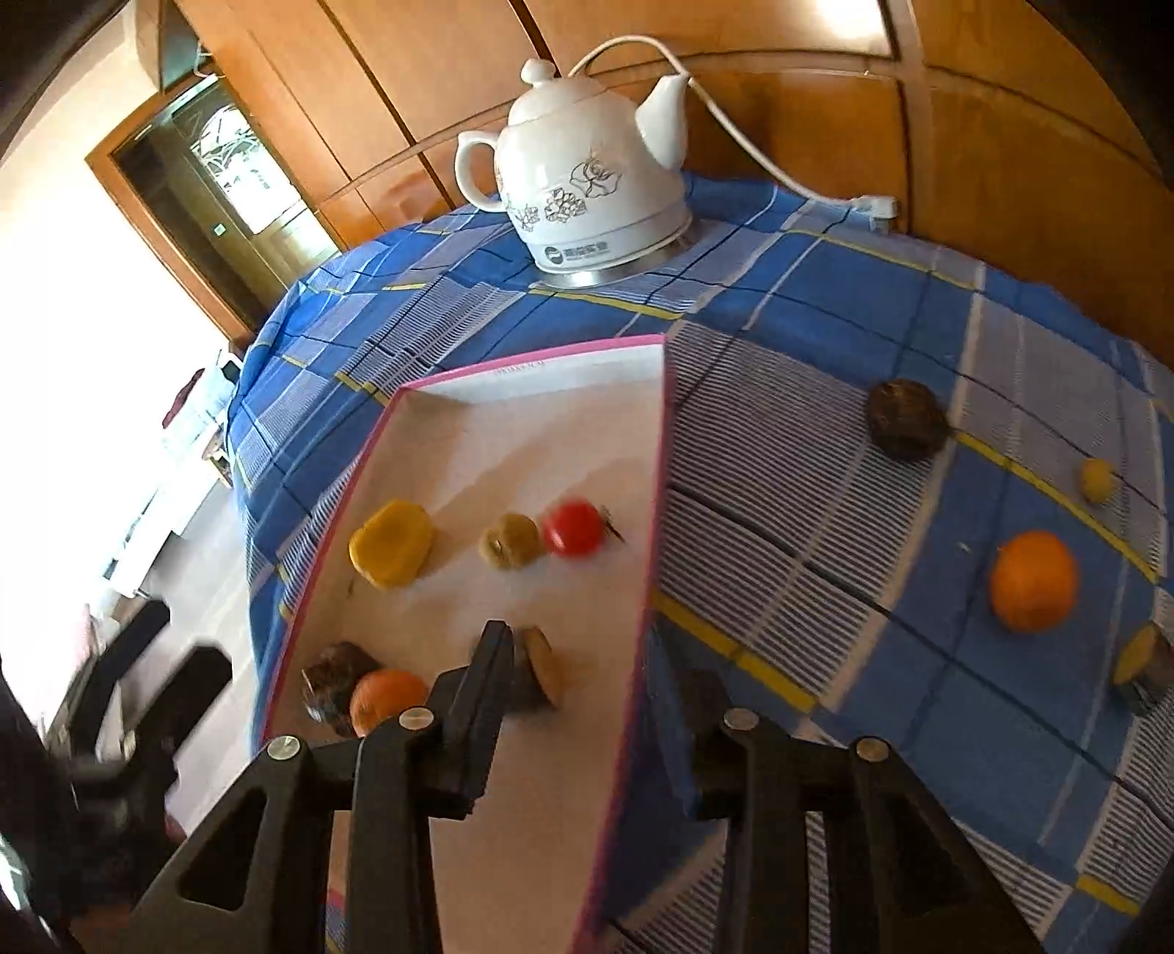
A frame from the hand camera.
Turning the image 90 degrees counterclockwise, in which half would the small orange fruit at 385,693 land, top or bottom?
bottom
If a photographer sorted just the white kettle and the dark round fruit at 902,412 into near and far layers, would the dark round fruit at 902,412 go in the background or the foreground?
the foreground
If you moved straight from the lens to each object at the same pace, which trip, to the dark round fruit at 902,412 or the white kettle, would be slower?
the white kettle
If the photo were mistakenly rotated 180 degrees and then flipped left-to-right, which side of centre would the blue checked cloth at 825,571 be on, left or right?
right
From the camera's view, to catch the white kettle before it topples sideways into the small orange fruit at 385,693, put the support on its right or left side?
left
If the photo were a map with north at the top, would the white kettle be south of the dark round fruit at 902,412?
no
